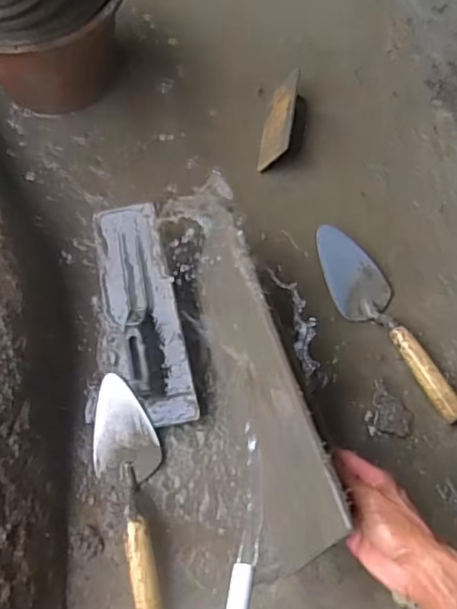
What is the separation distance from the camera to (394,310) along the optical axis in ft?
2.558

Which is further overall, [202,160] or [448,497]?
[202,160]

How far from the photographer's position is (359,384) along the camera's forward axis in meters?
0.744

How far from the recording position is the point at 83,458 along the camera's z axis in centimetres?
70.5

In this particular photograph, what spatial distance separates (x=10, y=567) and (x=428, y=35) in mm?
1007

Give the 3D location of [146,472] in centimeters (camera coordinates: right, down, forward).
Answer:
(-10.4, 21.5, 70.8)

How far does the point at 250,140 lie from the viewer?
90.5 centimetres

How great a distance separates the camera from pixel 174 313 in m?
0.724

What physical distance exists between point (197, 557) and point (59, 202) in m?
0.558

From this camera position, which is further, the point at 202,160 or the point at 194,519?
the point at 202,160

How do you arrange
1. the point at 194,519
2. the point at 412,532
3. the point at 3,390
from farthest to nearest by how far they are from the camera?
the point at 194,519 → the point at 3,390 → the point at 412,532

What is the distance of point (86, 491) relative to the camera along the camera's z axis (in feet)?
2.281

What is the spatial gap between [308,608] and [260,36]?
3.030ft

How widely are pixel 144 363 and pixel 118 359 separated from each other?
6.4cm

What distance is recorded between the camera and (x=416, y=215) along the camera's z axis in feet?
2.735

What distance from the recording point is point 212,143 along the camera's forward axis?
908 millimetres

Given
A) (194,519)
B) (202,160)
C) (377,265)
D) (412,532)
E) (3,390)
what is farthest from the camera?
(202,160)

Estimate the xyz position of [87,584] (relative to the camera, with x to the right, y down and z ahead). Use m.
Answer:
(-0.166, 0.330, 0.655)

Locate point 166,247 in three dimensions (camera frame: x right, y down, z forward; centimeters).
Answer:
(-8.2, -7.5, 72.7)

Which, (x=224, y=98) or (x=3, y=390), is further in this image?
(x=224, y=98)

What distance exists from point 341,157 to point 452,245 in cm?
22.0

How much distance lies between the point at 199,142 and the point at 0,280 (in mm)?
415

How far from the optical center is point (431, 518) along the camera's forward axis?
66.7cm
